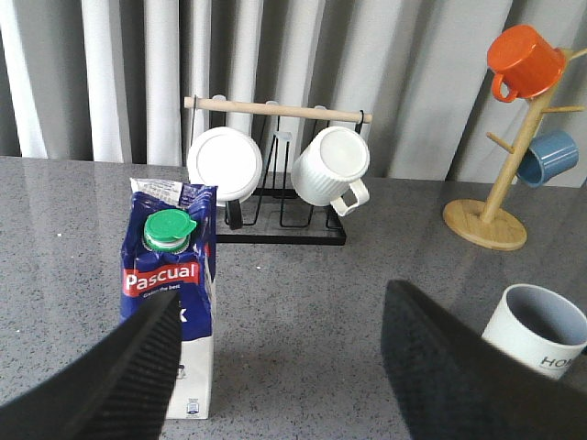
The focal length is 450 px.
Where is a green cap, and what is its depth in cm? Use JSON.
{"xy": [168, 226], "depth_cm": 30.7}
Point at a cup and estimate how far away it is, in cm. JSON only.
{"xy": [526, 64], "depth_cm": 57.4}
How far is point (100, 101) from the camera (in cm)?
68.7
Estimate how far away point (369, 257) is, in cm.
63.5
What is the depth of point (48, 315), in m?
0.468
